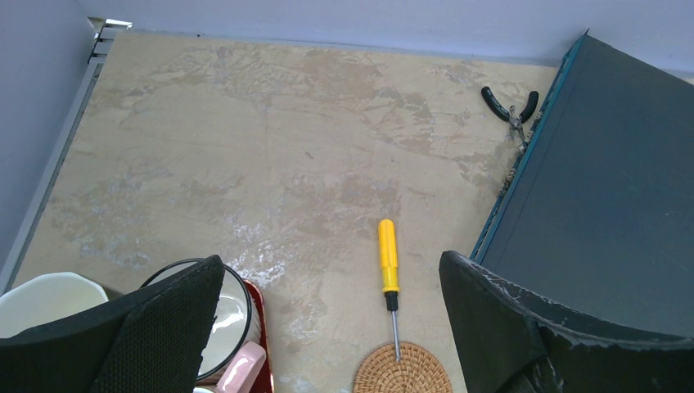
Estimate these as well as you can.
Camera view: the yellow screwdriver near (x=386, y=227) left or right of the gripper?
right
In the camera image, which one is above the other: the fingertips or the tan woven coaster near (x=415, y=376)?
the fingertips
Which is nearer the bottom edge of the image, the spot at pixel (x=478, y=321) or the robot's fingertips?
the spot at pixel (x=478, y=321)
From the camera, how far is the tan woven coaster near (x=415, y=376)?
13.4 in
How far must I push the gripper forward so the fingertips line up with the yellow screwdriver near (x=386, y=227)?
6.3 in
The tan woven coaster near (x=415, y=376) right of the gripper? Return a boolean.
true
